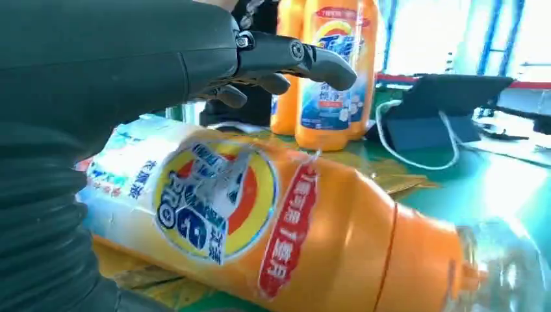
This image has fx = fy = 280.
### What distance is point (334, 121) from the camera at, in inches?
15.9

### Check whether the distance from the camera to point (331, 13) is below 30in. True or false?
true

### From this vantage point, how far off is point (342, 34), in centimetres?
39.1

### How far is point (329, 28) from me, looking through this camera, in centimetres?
39.1

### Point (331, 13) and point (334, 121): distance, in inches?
5.9

